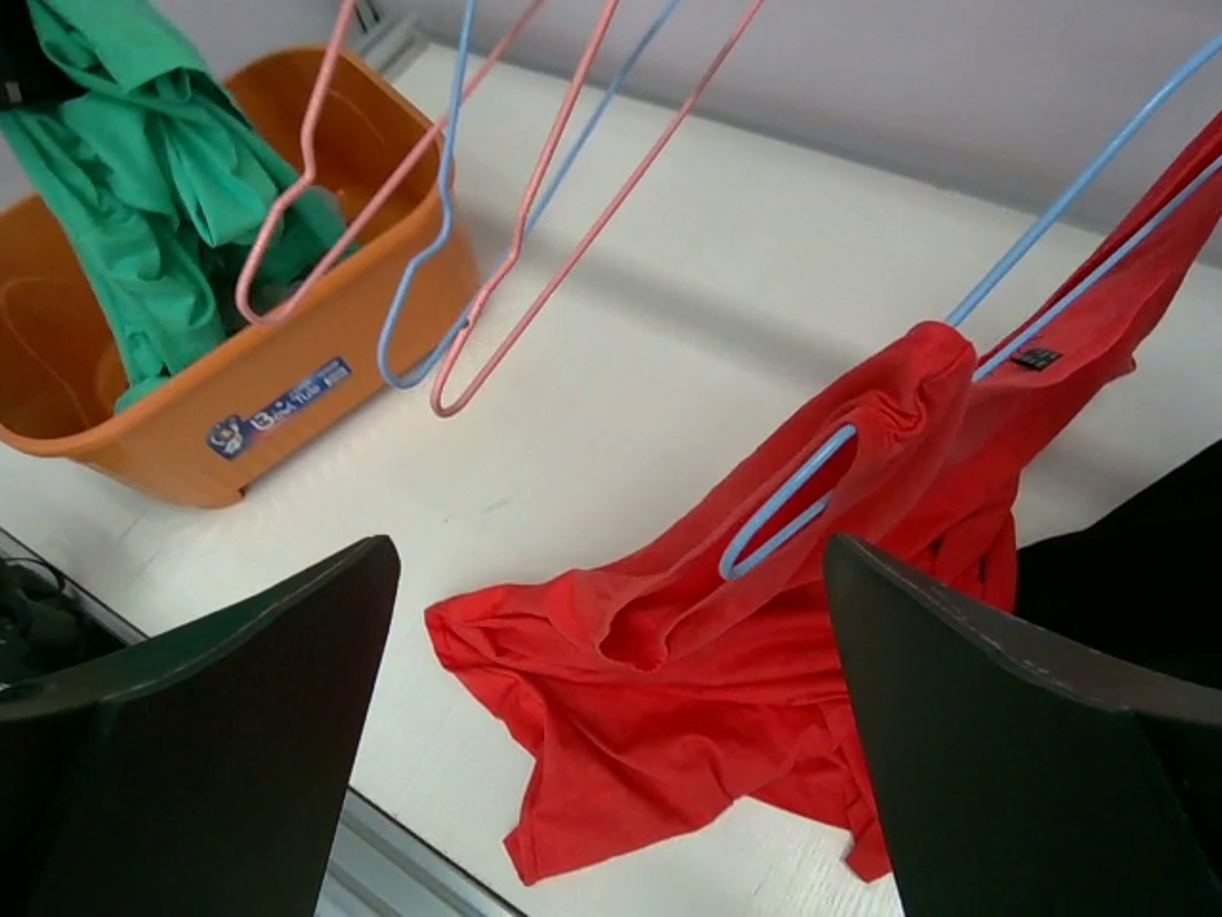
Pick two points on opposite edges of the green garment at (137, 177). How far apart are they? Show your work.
Actual span ≈ 12.8 cm
Endpoints: (55, 213), (251, 128)
Span in pixels = √((251 - 55)² + (213 - 128)²) = 214 px
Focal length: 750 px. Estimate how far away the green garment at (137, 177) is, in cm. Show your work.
Distance from the camera = focal length × actual span / span in pixels = 750 × 12.8 / 214 = 44.9 cm
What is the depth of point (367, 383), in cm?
63.9
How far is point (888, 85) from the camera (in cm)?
67.7
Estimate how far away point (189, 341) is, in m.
0.548
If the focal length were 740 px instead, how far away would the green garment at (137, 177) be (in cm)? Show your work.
Distance from the camera = focal length × actual span / span in pixels = 740 × 12.8 / 214 = 44.3 cm
